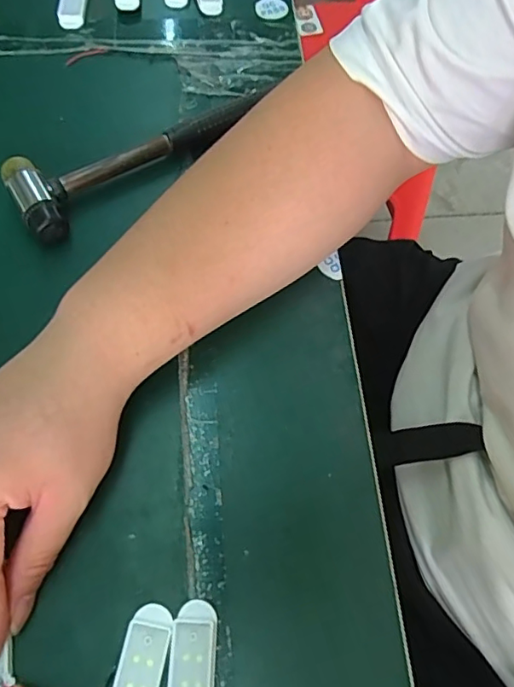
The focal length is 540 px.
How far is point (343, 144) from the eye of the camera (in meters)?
0.294

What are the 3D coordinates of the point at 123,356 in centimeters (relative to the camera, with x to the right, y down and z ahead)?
(-6.5, 0.6, 26.1)

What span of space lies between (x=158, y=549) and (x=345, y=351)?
0.147 meters

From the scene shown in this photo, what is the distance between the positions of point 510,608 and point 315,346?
0.593 feet

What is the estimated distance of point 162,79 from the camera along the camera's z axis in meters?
0.403

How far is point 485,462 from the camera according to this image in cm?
32.8

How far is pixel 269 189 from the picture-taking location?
11.15 inches

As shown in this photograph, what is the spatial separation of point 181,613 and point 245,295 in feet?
0.517

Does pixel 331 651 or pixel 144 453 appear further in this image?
pixel 144 453

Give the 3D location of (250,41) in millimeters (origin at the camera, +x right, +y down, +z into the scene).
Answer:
(-6, -243, 425)

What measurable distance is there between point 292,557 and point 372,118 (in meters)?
0.239

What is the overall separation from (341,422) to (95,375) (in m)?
0.135

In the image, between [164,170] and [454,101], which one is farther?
[164,170]

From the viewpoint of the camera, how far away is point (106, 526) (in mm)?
275

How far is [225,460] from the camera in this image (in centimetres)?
29.2

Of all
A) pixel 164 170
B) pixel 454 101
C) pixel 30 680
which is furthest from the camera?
pixel 164 170

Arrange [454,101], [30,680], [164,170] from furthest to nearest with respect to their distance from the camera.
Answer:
[164,170]
[454,101]
[30,680]

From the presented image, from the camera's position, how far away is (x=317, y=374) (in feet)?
1.028

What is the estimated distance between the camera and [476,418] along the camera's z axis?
347 millimetres

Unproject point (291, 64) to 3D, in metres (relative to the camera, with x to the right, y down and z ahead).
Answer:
(0.027, -0.222, 0.421)

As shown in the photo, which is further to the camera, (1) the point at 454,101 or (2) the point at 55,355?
(1) the point at 454,101

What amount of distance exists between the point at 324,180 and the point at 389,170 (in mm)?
56

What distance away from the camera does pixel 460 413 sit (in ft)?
1.154
